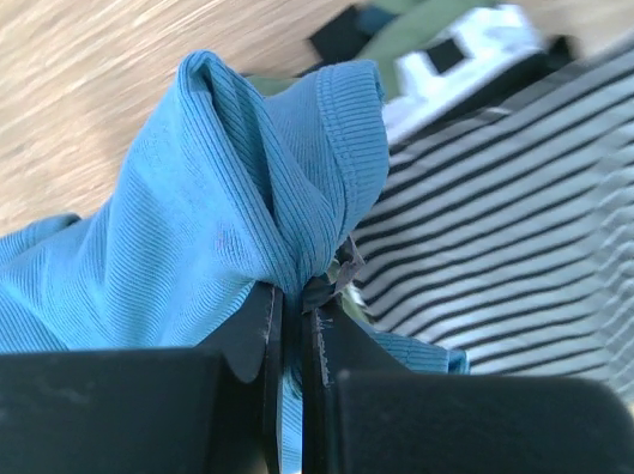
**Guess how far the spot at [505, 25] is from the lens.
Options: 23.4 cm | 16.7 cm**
23.4 cm

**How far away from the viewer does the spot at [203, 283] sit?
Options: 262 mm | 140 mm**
140 mm

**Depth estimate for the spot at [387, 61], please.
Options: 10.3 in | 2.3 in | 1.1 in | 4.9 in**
10.3 in

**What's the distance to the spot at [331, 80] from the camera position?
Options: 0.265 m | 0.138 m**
0.138 m

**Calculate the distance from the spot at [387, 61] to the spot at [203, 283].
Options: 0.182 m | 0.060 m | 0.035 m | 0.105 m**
0.182 m

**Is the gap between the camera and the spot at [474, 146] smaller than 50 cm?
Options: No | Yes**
Yes

